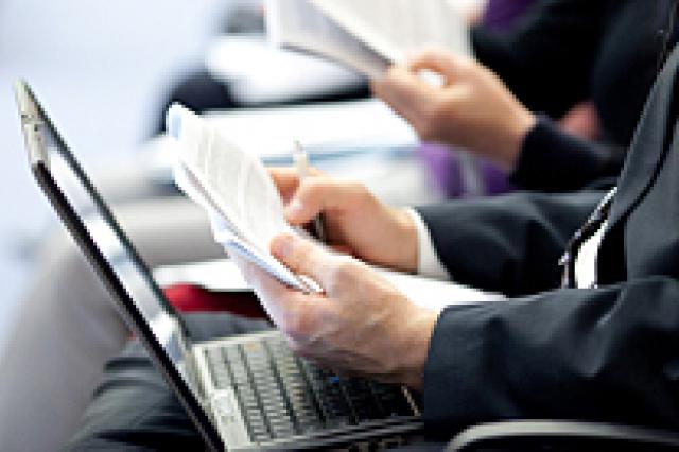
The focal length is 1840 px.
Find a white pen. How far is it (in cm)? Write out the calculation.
Location: (302, 175)
Opposite edges: (295, 140), (321, 241)
Size in the image = sqrt((321 - 295)^2 + (241 - 140)^2) = 104 px
Real size ≈ 10.8 cm
Distance = focal length * real size / size in the image = 1840 * 10.8 / 104 = 191.1 cm
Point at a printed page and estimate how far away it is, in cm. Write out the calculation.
Location: (404, 282)
Opposite edges: (156, 273), (506, 298)
Size in the image = sqrt((506 - 156)^2 + (298 - 273)^2) = 351 px
Real size ≈ 36.5 cm
Distance = focal length * real size / size in the image = 1840 * 36.5 / 351 = 191.3 cm
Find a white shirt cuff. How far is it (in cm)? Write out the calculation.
Location: (427, 250)
Opposite edges: (412, 209), (436, 278)
Size in the image = sqrt((436 - 412)^2 + (278 - 209)^2) = 73 px
Real size ≈ 7.8 cm
Distance = focal length * real size / size in the image = 1840 * 7.8 / 73 = 196.6 cm
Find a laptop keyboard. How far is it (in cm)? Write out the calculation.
Location: (297, 392)
Opposite edges: (210, 370), (412, 415)
Size in the image = sqrt((412 - 210)^2 + (415 - 370)^2) = 207 px
Real size ≈ 19.6 cm
Distance = focal length * real size / size in the image = 1840 * 19.6 / 207 = 174.2 cm
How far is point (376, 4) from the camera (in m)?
2.29
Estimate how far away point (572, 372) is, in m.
1.60
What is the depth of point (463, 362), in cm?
166.6
